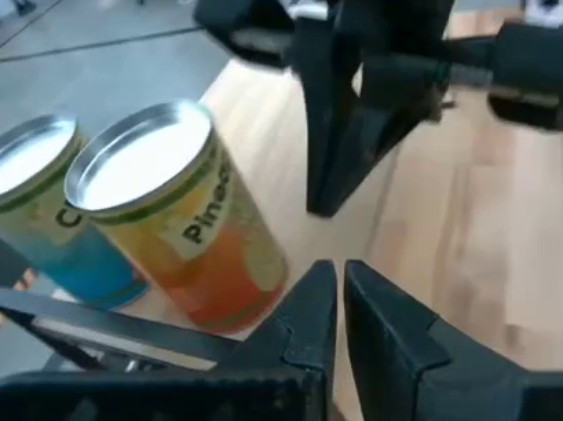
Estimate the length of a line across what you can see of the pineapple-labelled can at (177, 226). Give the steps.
Real size ≈ 6.1 cm
Endpoints: (138, 267), (234, 168)
Size in pixels = √((234 - 138)² + (267 - 168)²) = 138 px
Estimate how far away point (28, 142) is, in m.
0.237
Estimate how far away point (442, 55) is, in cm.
20.1
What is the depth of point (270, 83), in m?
0.393
